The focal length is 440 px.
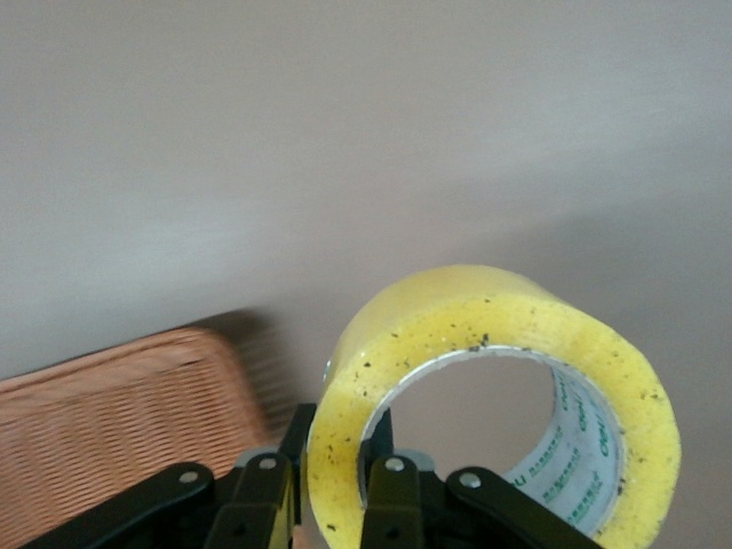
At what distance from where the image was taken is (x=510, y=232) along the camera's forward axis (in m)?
0.380

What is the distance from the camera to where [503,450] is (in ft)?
1.329

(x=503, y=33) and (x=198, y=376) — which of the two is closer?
(x=503, y=33)

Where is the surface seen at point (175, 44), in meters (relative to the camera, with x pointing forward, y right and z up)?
(0.358, -0.158, 0.192)

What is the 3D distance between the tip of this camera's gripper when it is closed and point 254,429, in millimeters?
200

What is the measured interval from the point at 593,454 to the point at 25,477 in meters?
0.480

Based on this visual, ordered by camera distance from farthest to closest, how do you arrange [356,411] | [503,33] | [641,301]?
[641,301]
[503,33]
[356,411]

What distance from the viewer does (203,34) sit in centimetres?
35.7

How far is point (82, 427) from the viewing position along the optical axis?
1.295 feet

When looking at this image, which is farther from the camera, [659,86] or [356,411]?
[659,86]

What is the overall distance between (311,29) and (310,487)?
1.149ft

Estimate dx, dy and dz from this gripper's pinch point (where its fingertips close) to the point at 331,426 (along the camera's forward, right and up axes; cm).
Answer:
(-3.5, -0.1, 2.0)

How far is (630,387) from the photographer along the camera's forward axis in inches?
4.86

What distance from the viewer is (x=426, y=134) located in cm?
36.9

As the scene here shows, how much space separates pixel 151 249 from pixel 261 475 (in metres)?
0.319

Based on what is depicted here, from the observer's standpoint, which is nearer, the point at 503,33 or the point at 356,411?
the point at 356,411

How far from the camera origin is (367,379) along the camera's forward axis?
126 mm

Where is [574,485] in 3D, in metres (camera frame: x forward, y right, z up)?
(0.150, 0.070, -0.070)

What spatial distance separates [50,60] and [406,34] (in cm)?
29.1

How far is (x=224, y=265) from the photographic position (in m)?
0.381

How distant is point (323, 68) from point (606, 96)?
0.237 m

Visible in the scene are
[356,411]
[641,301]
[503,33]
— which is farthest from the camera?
[641,301]

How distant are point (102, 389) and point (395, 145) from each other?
0.329 m

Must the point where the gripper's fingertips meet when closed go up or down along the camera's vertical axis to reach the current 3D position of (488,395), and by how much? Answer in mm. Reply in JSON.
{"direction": "down", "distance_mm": 42}

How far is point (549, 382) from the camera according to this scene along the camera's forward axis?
39.8cm

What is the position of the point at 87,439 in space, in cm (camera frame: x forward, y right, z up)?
(39.7, -25.5, -14.5)

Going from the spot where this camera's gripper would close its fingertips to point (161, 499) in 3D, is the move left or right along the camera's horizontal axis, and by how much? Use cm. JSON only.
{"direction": "left", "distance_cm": 3.8}
